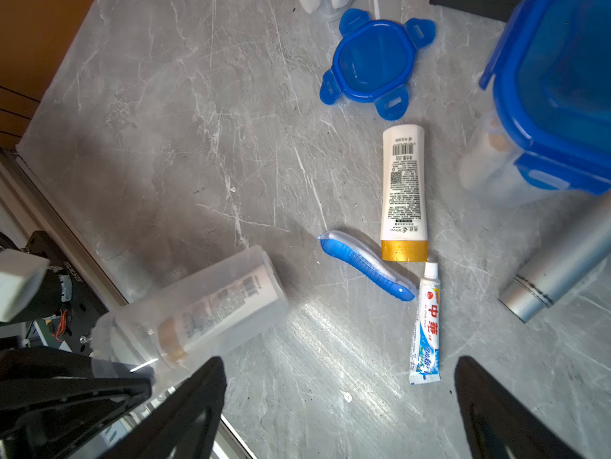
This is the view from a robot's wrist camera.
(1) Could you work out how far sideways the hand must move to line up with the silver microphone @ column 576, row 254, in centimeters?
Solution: 17.8 to the right
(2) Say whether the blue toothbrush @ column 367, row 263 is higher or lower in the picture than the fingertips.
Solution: higher
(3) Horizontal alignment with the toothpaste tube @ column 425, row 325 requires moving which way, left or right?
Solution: right
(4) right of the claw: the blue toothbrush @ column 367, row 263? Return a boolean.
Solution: true
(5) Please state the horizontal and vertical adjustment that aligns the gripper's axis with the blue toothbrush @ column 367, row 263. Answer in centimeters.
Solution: 2.5 to the right, 5.6 down
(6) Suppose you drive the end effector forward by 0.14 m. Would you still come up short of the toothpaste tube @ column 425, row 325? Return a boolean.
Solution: false
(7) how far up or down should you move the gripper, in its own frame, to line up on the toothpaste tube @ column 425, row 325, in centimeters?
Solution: 9.1 down
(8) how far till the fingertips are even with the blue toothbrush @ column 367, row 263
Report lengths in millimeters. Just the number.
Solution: 145
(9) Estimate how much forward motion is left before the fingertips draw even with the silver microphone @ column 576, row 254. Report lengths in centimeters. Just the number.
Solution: 10.3
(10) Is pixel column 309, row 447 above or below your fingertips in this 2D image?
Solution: below
